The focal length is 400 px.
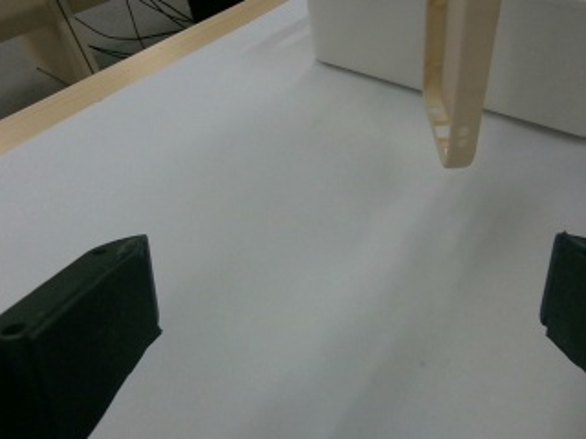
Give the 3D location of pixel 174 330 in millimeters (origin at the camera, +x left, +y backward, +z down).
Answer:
(63, -219, 60)

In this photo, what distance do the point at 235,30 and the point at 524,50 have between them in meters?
0.33

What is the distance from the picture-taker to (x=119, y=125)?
1.174ft

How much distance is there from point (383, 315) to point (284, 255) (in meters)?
0.07

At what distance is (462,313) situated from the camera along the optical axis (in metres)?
0.21

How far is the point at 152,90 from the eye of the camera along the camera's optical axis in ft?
1.29

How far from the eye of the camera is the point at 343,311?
0.22 meters

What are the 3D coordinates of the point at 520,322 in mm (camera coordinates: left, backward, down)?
(-121, -202, 55)

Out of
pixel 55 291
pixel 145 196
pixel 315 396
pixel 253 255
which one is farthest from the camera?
pixel 145 196

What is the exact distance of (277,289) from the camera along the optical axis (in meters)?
0.23

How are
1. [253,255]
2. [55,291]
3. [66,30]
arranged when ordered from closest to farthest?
1. [55,291]
2. [253,255]
3. [66,30]

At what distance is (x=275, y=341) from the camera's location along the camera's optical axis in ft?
0.69

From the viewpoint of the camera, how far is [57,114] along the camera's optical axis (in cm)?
41.5

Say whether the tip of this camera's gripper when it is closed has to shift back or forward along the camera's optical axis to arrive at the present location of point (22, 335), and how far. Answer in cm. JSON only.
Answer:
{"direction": "back", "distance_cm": 5.5}

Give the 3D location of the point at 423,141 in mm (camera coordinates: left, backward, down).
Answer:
(-104, -308, -61)

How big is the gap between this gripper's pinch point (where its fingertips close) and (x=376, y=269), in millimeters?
127

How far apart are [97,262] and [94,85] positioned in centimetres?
44.7

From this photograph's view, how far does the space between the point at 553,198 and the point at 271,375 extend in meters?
0.21

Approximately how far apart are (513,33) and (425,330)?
213 millimetres

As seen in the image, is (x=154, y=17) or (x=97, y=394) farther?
(x=154, y=17)

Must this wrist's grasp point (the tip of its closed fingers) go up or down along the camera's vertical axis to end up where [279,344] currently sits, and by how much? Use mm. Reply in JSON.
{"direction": "down", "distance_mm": 58}

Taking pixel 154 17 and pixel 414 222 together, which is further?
pixel 154 17

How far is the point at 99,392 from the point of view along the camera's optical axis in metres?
0.07

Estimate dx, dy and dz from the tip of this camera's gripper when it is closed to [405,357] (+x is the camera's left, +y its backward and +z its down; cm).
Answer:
(-4.0, -8.3, 6.2)

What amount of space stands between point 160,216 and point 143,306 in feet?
0.66

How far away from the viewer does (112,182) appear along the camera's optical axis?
1.006 ft

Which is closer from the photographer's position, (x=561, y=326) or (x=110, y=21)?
(x=561, y=326)
